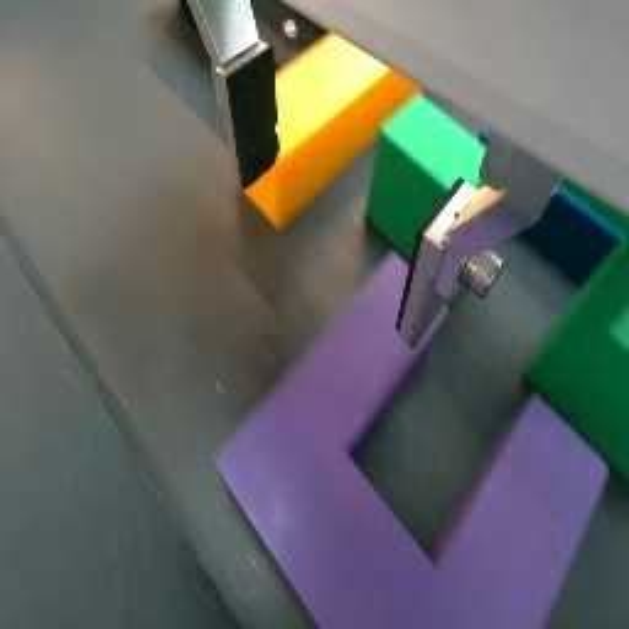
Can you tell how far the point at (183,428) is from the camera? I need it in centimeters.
16.6 cm
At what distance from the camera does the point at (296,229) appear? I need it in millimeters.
211 mm
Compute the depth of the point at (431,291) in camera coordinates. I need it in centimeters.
13.0 cm
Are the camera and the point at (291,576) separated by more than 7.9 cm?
yes
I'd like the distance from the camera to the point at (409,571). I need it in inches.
4.7 in
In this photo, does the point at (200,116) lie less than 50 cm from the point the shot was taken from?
yes
